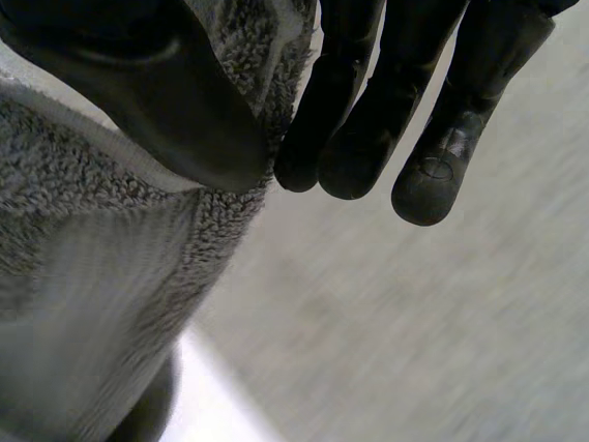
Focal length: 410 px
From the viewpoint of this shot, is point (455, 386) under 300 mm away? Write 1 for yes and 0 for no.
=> 0
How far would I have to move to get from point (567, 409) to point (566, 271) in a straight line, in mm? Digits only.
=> 165
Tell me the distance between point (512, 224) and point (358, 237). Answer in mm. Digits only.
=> 186
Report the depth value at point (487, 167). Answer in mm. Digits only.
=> 497
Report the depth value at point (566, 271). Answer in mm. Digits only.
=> 482
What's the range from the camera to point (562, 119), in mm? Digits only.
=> 483
